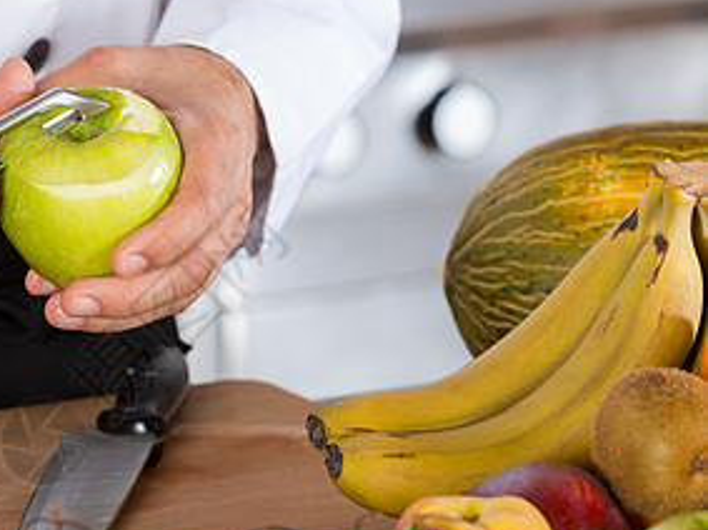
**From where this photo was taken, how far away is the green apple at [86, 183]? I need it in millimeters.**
851 mm

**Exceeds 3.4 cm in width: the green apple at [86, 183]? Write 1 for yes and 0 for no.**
1

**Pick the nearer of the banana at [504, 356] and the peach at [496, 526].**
the peach

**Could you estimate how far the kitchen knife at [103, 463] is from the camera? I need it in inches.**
34.9 in

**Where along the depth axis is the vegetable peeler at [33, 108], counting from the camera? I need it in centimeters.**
84.7 cm

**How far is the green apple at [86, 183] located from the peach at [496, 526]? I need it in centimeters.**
25.0 cm

